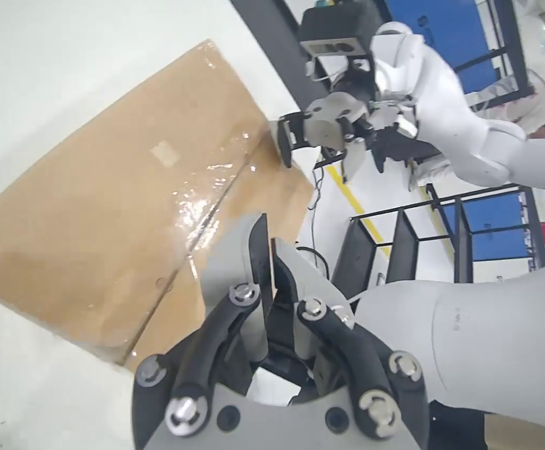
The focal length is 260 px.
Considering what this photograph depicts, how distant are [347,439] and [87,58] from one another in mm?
483

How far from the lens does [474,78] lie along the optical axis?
2.325 m

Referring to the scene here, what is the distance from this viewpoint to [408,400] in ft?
0.193

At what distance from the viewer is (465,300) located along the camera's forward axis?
1.271ft

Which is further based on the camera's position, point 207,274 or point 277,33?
point 277,33

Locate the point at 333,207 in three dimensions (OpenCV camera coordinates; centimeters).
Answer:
(44.6, -12.7, 185.2)

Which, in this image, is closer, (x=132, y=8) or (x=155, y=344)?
(x=155, y=344)

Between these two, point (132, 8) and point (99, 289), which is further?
point (132, 8)

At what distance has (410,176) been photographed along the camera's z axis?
10.126ft

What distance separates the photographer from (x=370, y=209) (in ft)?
7.384

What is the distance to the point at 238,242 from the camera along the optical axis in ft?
0.361

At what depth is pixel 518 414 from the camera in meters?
0.297

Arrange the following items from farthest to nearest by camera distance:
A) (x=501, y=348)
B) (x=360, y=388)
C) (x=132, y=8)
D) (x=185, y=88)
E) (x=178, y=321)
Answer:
(x=132, y=8) → (x=501, y=348) → (x=185, y=88) → (x=178, y=321) → (x=360, y=388)

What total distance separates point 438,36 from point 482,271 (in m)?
2.941

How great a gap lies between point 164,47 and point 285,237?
37.8 cm

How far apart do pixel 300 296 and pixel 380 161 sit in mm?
2650

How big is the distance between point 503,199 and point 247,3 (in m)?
3.361

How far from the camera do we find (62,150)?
0.175 metres

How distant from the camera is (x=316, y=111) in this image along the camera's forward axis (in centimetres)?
31.5

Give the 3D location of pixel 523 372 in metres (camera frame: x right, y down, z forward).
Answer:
(0.326, 0.191, 0.282)

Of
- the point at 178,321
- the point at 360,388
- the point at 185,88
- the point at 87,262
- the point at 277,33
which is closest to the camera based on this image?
the point at 360,388

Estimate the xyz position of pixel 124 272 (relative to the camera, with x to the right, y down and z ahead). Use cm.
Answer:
(-11.0, 3.5, 18.9)

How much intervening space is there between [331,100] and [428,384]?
1.560 feet
